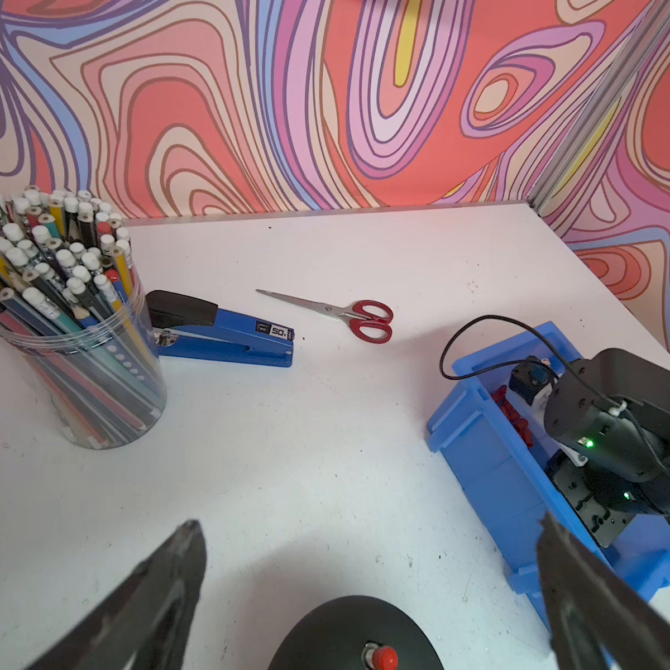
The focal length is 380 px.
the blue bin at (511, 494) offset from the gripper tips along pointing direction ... 17.7 centimetres
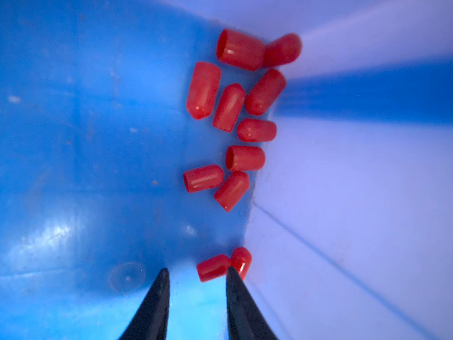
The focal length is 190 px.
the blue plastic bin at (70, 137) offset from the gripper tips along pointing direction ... 0.5 centimetres
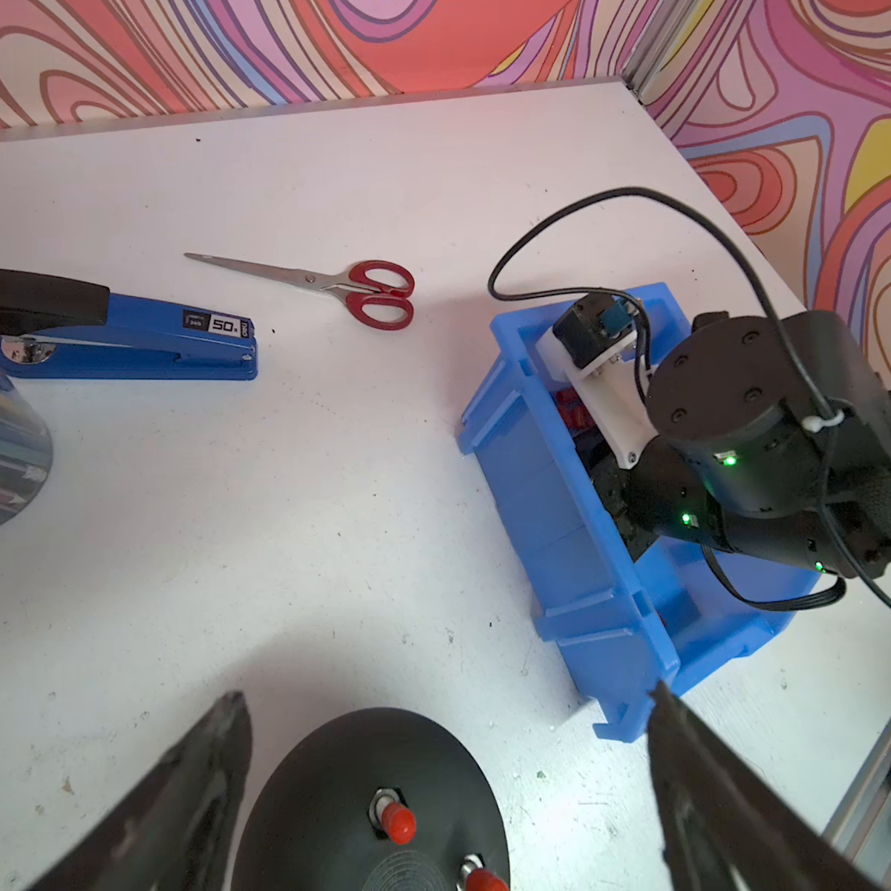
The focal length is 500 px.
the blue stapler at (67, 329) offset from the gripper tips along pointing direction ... 22.5 centimetres
